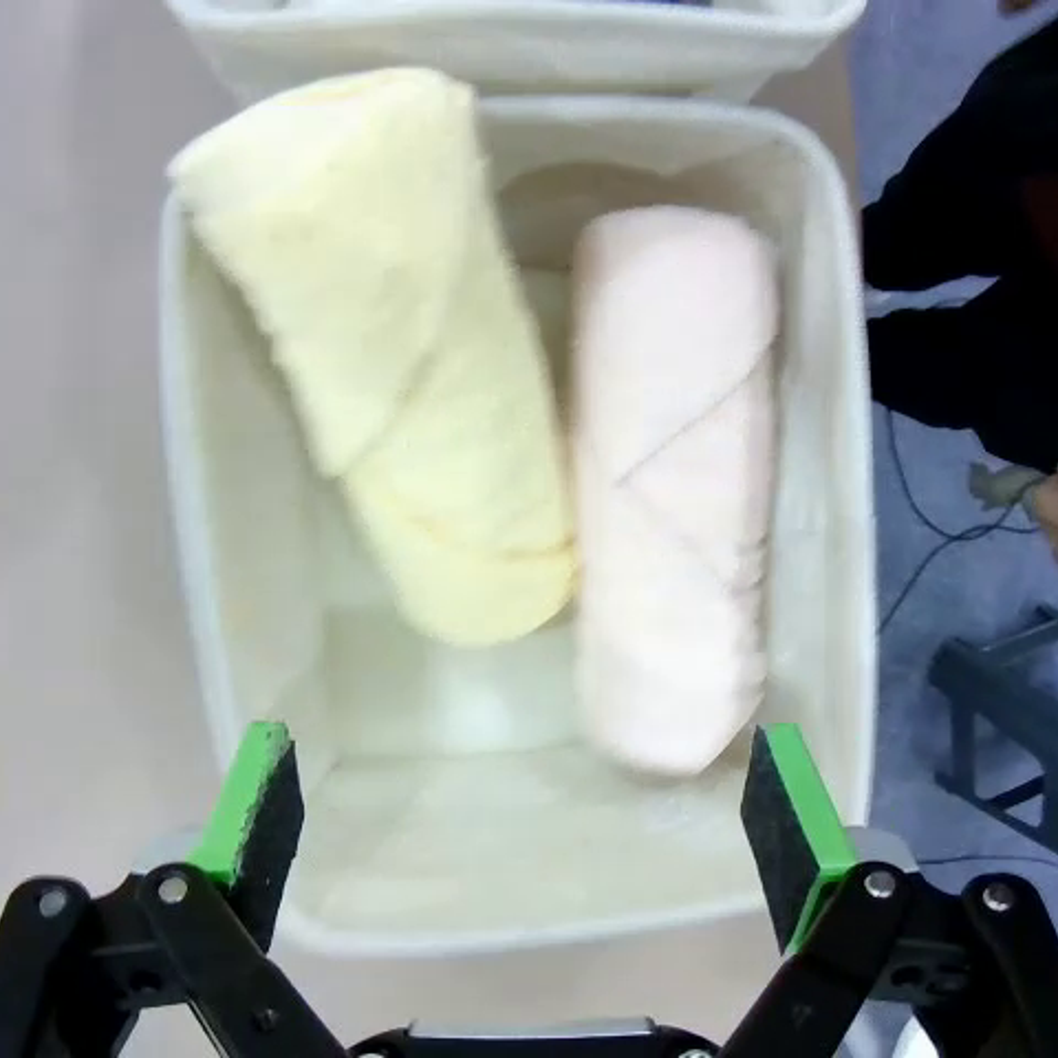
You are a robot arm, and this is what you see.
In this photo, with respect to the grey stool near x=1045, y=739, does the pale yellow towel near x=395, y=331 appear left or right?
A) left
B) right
A) left
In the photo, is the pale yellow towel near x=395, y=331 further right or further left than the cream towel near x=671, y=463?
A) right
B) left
B) left
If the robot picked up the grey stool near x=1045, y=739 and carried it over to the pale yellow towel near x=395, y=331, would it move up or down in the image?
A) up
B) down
A) up
